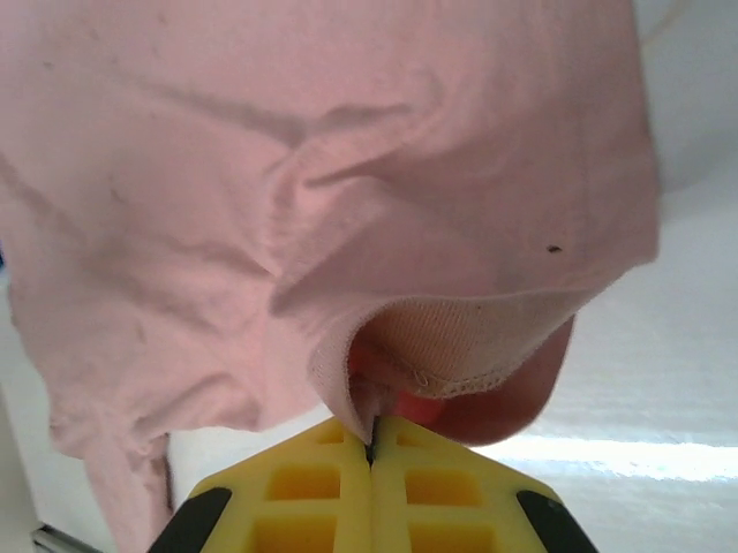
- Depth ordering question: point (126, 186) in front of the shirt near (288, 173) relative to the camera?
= No
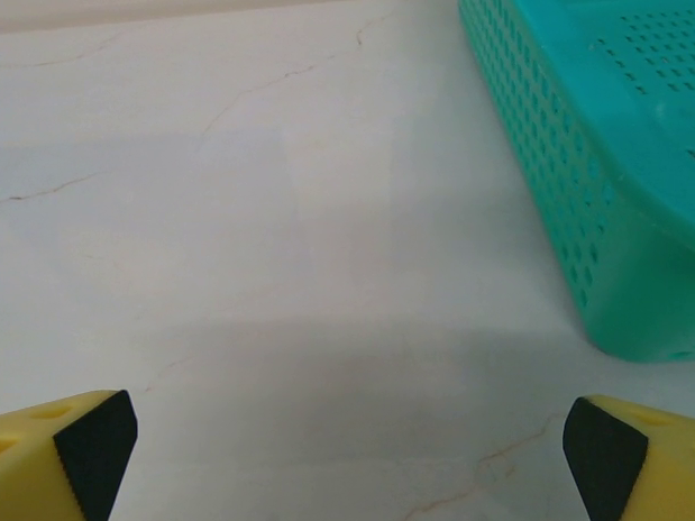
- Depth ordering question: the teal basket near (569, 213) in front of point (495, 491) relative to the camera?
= No
